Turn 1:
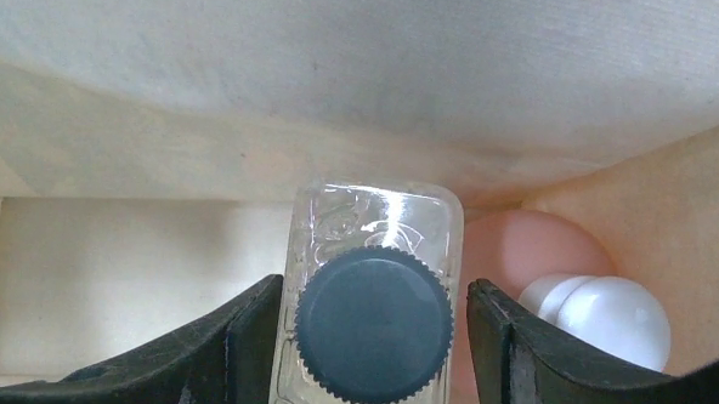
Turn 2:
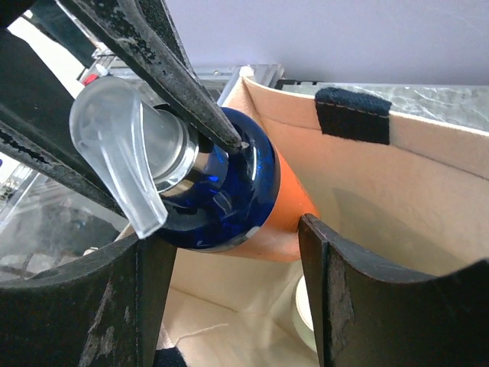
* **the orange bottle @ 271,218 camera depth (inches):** 4.3
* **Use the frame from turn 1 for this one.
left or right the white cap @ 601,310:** right
